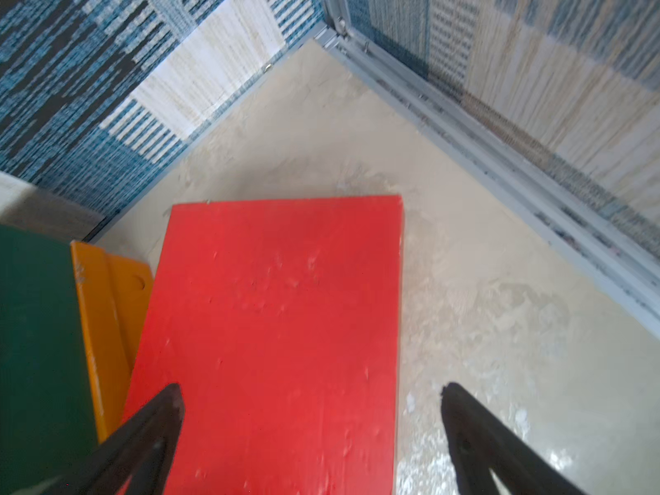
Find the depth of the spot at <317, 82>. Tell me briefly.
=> Seen from the camera, the spot at <317, 82> lies at a depth of 44.8 cm.
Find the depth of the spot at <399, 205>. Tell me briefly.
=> Seen from the camera, the spot at <399, 205> lies at a depth of 24.2 cm.
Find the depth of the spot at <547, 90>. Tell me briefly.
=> Seen from the camera, the spot at <547, 90> lies at a depth of 29.4 cm.
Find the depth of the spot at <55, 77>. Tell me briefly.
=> Seen from the camera, the spot at <55, 77> lies at a depth of 35.1 cm.
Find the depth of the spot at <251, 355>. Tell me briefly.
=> Seen from the camera, the spot at <251, 355> lies at a depth of 24.0 cm.
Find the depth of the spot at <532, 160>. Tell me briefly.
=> Seen from the camera, the spot at <532, 160> lies at a depth of 37.2 cm.
